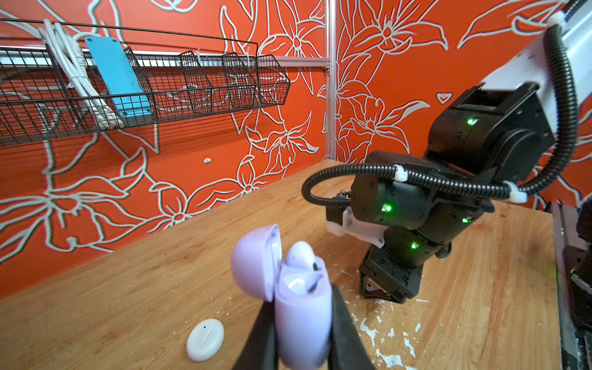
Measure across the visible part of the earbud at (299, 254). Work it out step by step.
True size ~ 1.2 cm
Edges: (288, 252), (315, 257)
Size in the image = sqrt((315 - 288)**2 + (257 - 252)**2) = 27 px
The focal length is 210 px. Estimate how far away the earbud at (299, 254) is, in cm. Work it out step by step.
Depth = focal length * true size / size in the image = 210 * 1.2 / 27 = 9.3 cm
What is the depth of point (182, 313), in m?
0.35
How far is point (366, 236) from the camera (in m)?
0.28
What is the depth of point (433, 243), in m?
0.23
